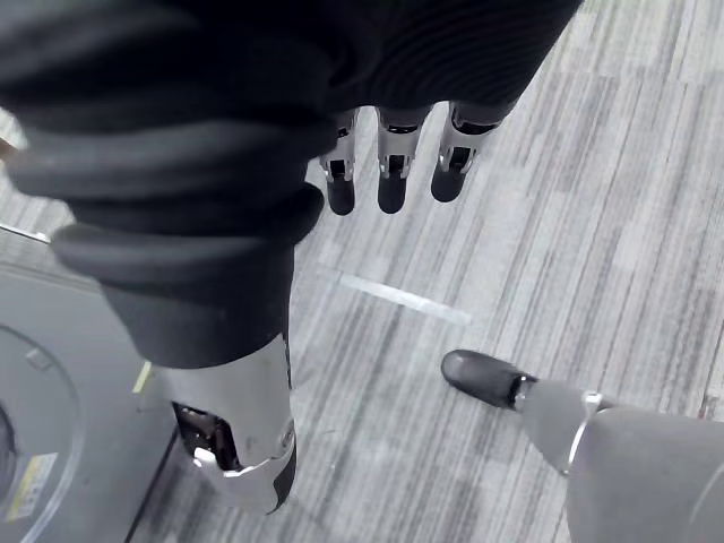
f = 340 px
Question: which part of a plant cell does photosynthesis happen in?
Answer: the chloroplasts

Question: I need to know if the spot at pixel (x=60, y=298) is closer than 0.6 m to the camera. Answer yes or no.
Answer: yes

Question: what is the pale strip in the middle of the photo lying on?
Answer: floor

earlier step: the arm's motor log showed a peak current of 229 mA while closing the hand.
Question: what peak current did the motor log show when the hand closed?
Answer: the log showed a peak current of 229 mA.

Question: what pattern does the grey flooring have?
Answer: streaky

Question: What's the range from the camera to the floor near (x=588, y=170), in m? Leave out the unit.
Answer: 0.596

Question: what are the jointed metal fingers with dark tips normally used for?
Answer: they're used for gripping and handling objects.

